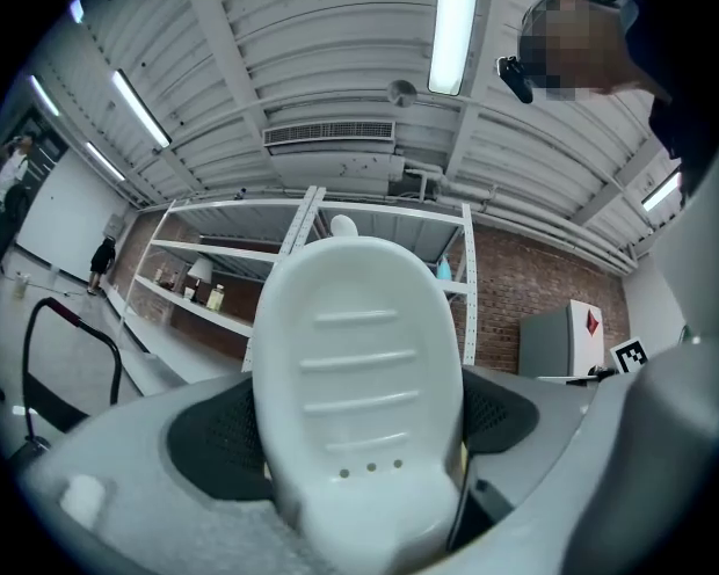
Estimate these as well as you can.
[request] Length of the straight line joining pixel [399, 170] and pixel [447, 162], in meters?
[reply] 0.473 meters
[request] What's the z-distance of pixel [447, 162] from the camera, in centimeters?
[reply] 128.1 centimeters
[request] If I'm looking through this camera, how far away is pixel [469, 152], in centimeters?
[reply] 118.9 centimeters
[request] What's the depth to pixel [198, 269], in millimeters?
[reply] 1074 millimeters
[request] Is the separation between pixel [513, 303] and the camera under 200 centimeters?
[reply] yes
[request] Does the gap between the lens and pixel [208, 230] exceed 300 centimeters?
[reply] no
